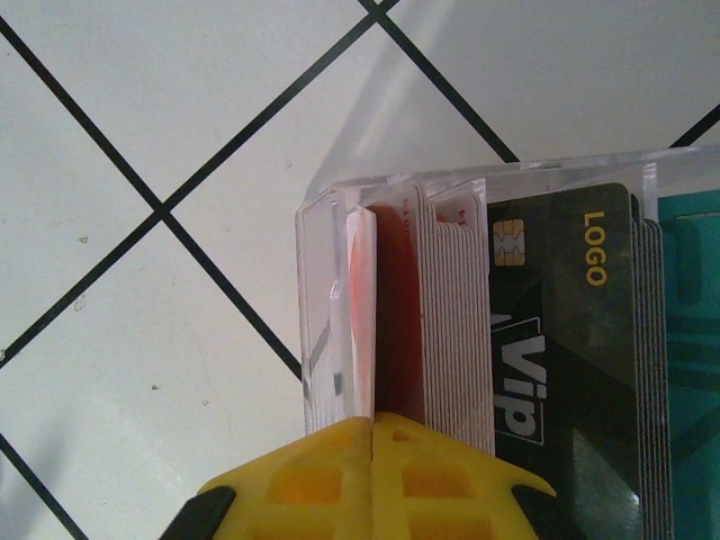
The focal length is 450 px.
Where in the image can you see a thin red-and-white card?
(360, 315)

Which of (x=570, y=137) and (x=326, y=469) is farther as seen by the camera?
(x=570, y=137)

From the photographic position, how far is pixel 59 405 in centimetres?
15.8

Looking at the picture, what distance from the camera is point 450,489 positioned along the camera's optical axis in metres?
0.071

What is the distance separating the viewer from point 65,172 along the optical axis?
0.514 feet

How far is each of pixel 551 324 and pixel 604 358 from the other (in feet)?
0.039

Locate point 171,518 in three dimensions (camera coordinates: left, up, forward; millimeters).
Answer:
(67, -86, 156)

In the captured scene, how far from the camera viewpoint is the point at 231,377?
0.154 metres

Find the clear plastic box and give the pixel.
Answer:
(320, 282)

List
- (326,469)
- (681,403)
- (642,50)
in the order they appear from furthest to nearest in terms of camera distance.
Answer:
(642,50) > (681,403) > (326,469)

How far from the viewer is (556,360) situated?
93mm

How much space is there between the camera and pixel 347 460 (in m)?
0.071

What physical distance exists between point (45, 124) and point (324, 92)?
101 millimetres

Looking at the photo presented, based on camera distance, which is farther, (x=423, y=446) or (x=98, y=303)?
(x=98, y=303)

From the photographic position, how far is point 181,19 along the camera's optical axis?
15.3 cm

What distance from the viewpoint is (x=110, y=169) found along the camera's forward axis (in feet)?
0.511

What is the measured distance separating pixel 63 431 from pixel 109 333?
40 millimetres

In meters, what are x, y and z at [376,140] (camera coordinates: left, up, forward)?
(-0.006, 0.045, 0.149)

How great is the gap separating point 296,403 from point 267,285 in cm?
4.2
